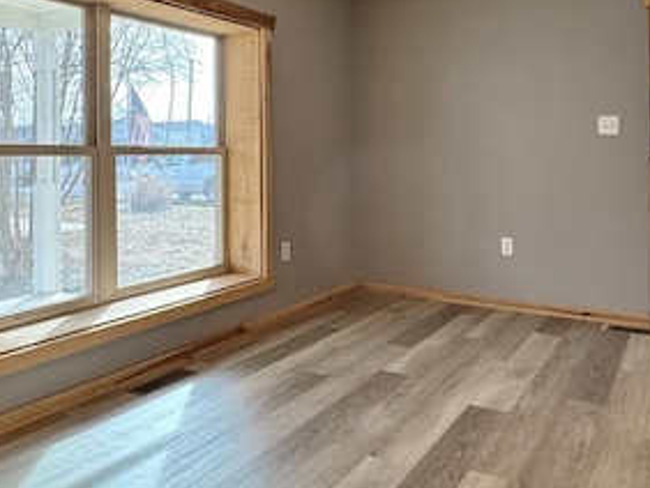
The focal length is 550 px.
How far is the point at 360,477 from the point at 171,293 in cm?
170

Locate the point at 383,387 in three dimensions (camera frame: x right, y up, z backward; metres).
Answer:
(0.30, -0.65, -2.76)

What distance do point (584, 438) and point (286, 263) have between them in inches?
86.2

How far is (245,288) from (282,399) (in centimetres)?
100

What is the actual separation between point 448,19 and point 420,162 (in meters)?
1.10

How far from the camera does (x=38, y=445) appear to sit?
7.83 ft

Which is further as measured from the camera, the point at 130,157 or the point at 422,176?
the point at 422,176

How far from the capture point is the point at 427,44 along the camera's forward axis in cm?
401

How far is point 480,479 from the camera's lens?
6.59ft

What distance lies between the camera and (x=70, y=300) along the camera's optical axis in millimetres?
2940

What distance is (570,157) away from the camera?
3611 mm

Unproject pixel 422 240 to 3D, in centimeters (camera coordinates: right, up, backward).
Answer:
(78, 7, -431)

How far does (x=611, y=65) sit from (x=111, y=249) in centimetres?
322

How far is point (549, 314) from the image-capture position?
3828 mm

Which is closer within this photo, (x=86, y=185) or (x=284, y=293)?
(x=86, y=185)

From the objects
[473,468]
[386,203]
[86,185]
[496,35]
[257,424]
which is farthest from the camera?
[386,203]

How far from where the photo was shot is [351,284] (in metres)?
4.59

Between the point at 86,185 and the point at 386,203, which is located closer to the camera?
the point at 86,185

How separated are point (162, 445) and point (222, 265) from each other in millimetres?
1570

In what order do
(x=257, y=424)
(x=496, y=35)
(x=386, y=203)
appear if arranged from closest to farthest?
1. (x=257, y=424)
2. (x=496, y=35)
3. (x=386, y=203)

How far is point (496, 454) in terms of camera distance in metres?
2.16

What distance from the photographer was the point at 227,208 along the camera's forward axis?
3747 mm

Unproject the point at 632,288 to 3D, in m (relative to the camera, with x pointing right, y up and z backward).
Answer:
(1.99, -0.26, -3.50)
